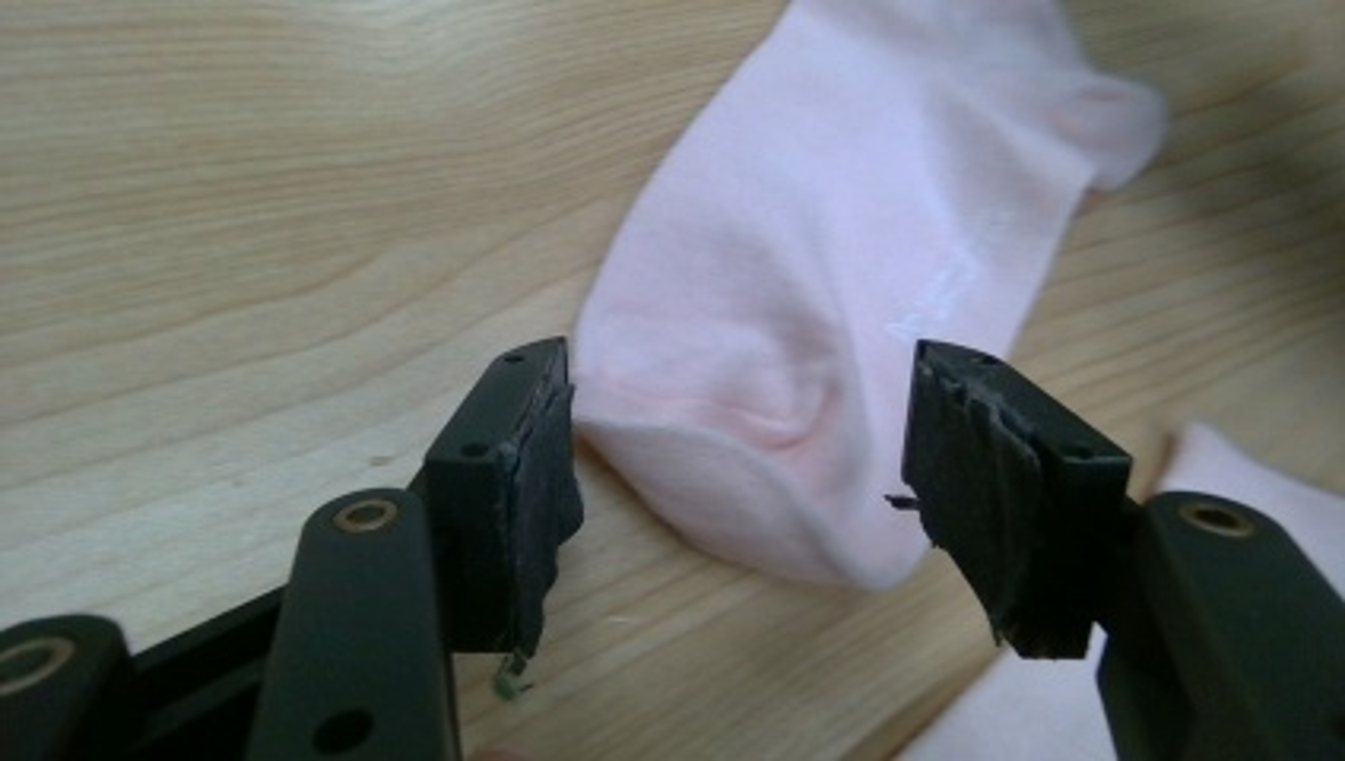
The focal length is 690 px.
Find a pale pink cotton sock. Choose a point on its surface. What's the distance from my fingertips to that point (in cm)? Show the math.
Where the fingertips would meet: pixel (731, 426), depth ~ 11.4 cm
Pale pink cotton sock: pixel (851, 214), depth ~ 14.6 cm
Ahead = object depth - fingertip depth = 14.6 - 11.4 = 3.2 cm
Right of the fingertips ~ 2.8 cm
Down from the fingertips ~ -4.3 cm
Distance = sqrt(ahead**2 + right**2 + down**2) = sqrt(3.2**2 + 2.8**2 + (-4.3)**2) = 6.0 cm
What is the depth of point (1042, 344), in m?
0.149
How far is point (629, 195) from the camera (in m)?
0.136
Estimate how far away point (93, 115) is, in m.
0.115
